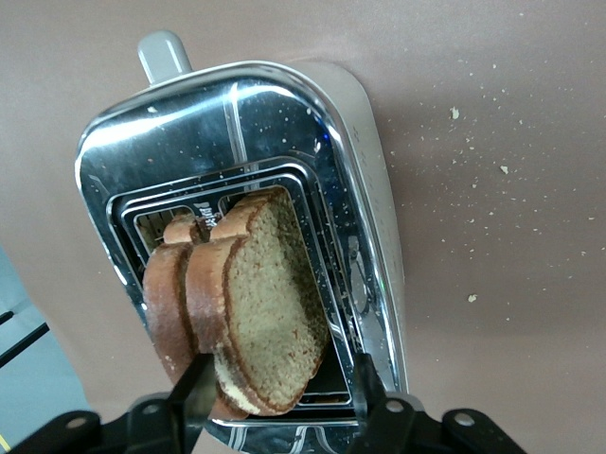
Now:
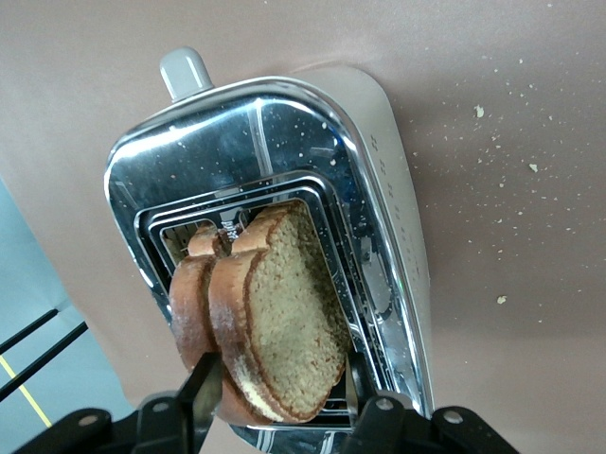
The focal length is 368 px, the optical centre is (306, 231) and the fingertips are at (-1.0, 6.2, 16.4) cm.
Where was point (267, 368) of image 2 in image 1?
[245, 357]
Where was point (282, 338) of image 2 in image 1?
[260, 327]
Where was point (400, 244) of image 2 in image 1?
[380, 236]
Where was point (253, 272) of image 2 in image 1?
[232, 258]
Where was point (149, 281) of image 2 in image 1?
[119, 272]
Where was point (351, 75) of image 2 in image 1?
[333, 70]
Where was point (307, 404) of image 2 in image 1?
[284, 396]
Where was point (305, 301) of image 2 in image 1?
[283, 291]
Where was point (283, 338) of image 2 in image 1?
[261, 327]
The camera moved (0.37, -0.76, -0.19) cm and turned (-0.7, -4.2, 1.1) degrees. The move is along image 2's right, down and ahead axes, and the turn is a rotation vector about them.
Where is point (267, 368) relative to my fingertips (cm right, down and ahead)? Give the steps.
Match in image 1: (245, 357)
Lens distortion: small
Without the rotation = (245, 357) rotated by (0.7, 4.2, -1.1) degrees = (275, 352)
Disparity in y = 352 - 368 = -16 px
Pixels from centre = 352 - 231 = 121 px
Depth = (focal length * move down - pixels from centre * move ahead) / disparity = (368 * (-0.76) - 121 * (-0.19)) / (-16) = (-279.68 - (-22.99)) / (-16) = -256.69 / (-16) = 16.0 cm
Right of the camera = (x - centre x) * depth / focal length = (267 - 306) * 16.0 / 368 = -1.7 cm
Down from the camera = (y - centre y) * depth / focal length = (368 - 231) * 16.0 / 368 = 6.0 cm
From the fingertips = (right, down, depth) - fingertips = (-1.7, 6.0, 16.0) - (-1.0, 6.2, 16.4) = (-0.7, -0.2, -0.4) cm
Is that point where the fingertips would close? yes
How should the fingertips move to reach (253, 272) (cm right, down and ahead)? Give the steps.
Match in image 1: (232, 258)
Lens distortion: small
Without the rotation = (232, 258) rotated by (0.7, 4.2, -1.1) degrees = (260, 254)
Disparity in y = 254 - 272 = -18 px
Pixels from centre = 254 - 231 = 23 px
Depth = (focal length * move down - pixels from centre * move ahead) / disparity = (368 * (-0.76) - 23 * (-0.19)) / (-18) = (-279.68 - (-4.37)) / (-18) = -275.31 / (-18) = 15.3 cm
Right of the camera = (x - centre x) * depth / focal length = (253 - 306) * 15.3 / 368 = -2.2 cm
Down from the camera = (y - centre y) * depth / focal length = (272 - 231) * 15.3 / 368 = 1.7 cm
From the fingertips = (right, down, depth) - fingertips = (-2.2, 1.7, 15.3) - (-1.0, 6.2, 16.4) = (-1.2, -4.5, -1.1) cm
Is that point where the fingertips would close? no
